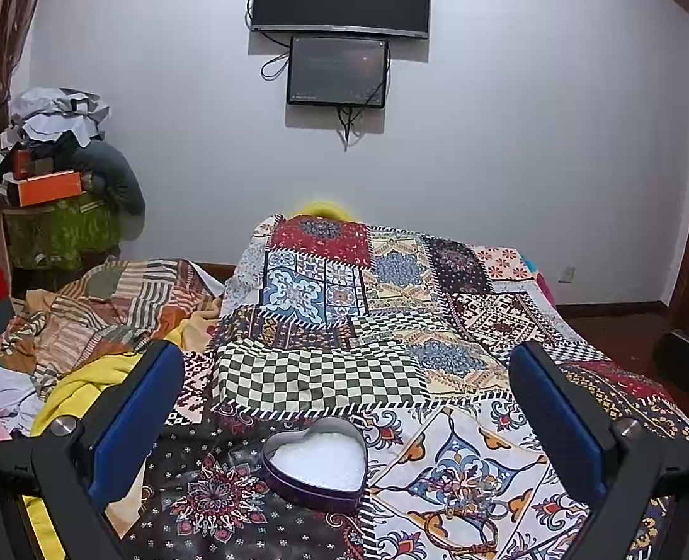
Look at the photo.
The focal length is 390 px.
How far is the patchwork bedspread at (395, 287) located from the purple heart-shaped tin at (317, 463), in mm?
549mm.

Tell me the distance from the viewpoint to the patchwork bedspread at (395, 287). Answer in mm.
844mm.

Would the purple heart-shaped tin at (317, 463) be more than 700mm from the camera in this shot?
No.

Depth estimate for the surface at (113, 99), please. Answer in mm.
1447mm.

